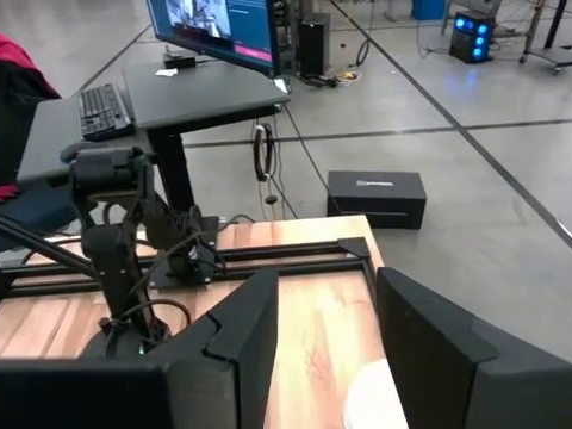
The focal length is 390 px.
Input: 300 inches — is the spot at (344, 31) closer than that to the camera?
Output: Yes.
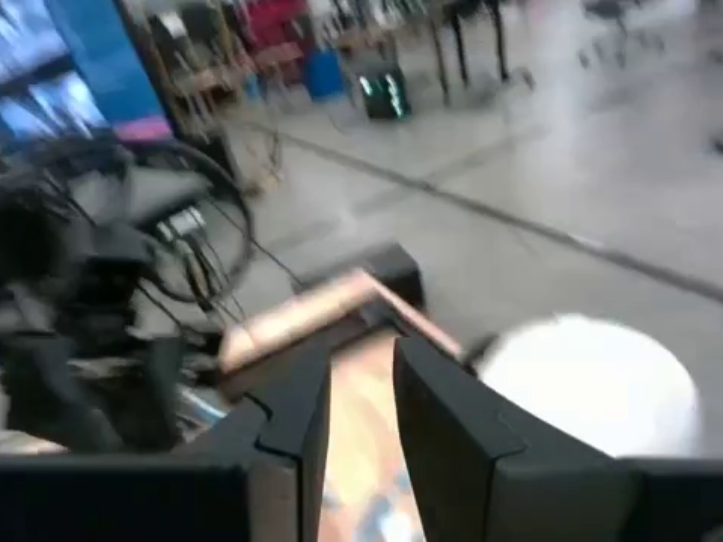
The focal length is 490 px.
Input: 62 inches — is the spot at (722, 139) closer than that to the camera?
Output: No.
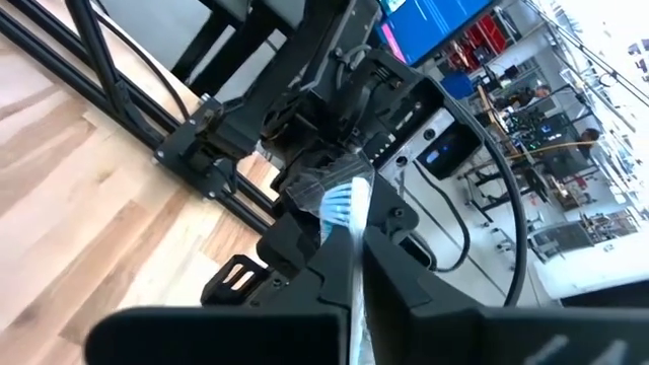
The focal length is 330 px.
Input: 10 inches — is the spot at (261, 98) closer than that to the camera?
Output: No.
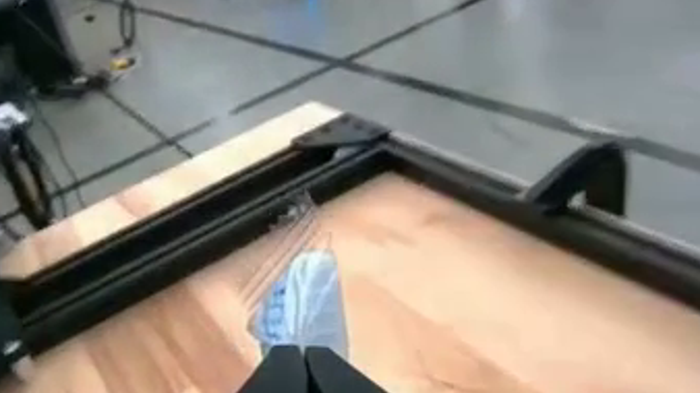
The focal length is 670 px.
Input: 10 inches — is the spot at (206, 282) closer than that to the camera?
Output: No.
